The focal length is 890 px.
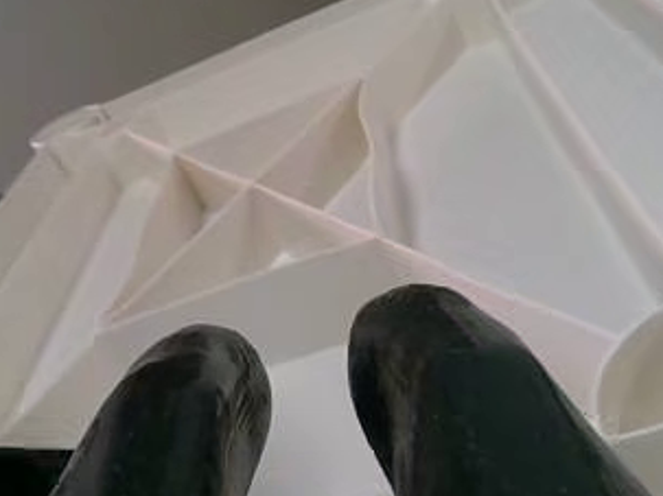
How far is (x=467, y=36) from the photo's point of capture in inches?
16.78

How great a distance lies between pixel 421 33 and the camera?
40.9cm

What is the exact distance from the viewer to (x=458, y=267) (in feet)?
0.90

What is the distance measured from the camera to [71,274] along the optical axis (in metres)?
0.41

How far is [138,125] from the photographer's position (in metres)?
0.46

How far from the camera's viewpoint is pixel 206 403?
7.5 cm

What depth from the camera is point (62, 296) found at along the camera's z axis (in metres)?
0.39

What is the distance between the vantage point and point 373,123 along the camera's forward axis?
15.36 inches

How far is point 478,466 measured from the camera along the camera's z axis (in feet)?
0.22
